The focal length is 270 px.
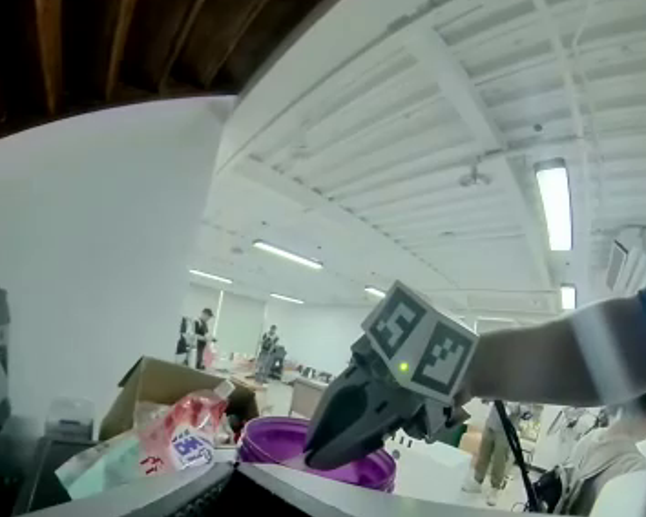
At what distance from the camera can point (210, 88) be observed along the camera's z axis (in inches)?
57.52

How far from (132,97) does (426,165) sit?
2.09 m

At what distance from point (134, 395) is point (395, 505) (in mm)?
880

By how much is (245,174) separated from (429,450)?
308.9cm

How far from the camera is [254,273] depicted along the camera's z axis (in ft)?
16.66

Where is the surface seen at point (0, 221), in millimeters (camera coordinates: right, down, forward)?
(-1316, -266, 692)

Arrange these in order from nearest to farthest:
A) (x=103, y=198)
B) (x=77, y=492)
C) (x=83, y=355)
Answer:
1. (x=77, y=492)
2. (x=83, y=355)
3. (x=103, y=198)

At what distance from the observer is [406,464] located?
2.31m

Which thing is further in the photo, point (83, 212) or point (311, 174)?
point (311, 174)

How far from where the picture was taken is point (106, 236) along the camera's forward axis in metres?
1.06

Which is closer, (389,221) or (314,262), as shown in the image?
(389,221)

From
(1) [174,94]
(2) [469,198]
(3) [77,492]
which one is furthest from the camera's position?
(2) [469,198]

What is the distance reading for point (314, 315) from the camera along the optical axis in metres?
5.78

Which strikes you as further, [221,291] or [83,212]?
[221,291]

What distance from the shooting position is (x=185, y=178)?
1.43 meters

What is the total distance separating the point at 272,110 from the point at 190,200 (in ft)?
2.37

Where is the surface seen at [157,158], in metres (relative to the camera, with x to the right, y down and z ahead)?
(-0.829, -0.583, 1.308)

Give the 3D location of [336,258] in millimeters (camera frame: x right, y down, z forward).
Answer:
(224, -2, 4685)

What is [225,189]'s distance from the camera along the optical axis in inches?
113.11

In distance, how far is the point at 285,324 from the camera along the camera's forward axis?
5.68 meters

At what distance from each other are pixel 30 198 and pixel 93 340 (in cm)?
74.7

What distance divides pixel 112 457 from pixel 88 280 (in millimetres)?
1155

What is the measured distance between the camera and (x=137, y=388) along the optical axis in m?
0.64
